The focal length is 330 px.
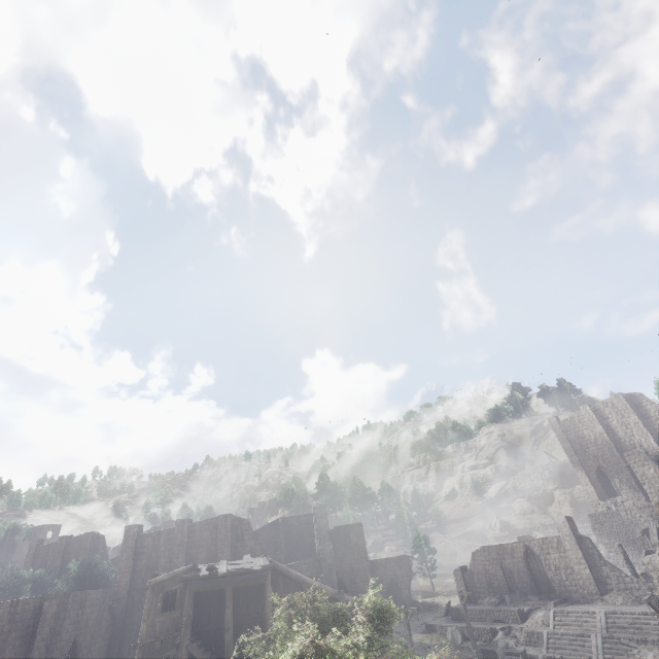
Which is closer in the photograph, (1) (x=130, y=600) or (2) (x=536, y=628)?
(2) (x=536, y=628)

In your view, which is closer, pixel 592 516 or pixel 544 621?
pixel 544 621

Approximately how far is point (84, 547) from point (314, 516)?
3956cm

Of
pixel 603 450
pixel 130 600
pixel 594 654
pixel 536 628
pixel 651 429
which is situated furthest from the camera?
pixel 603 450

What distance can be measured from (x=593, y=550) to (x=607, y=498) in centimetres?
2077

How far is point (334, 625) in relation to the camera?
914 centimetres

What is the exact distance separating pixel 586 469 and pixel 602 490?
300 cm

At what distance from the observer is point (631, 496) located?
4206 centimetres

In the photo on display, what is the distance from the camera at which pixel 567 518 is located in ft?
103

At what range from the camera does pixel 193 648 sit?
17844mm

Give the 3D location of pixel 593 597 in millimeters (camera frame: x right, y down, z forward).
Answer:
(22694, 23048, 28312)

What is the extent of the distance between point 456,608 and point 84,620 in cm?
3444

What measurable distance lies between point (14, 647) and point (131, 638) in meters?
12.0

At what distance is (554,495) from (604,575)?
44650 mm

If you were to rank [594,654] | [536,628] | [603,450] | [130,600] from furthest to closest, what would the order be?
[603,450]
[130,600]
[536,628]
[594,654]

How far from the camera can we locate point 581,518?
5931 cm

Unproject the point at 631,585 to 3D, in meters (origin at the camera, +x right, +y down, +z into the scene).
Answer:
(24.52, 20.76, 26.73)

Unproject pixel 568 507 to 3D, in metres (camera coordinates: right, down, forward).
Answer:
(44.46, 32.98, 61.19)

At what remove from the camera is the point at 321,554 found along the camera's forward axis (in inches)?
1277

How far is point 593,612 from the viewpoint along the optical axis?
2566cm

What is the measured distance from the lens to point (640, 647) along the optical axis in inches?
856

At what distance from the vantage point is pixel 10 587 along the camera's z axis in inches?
1730

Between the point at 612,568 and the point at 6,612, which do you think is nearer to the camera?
the point at 6,612
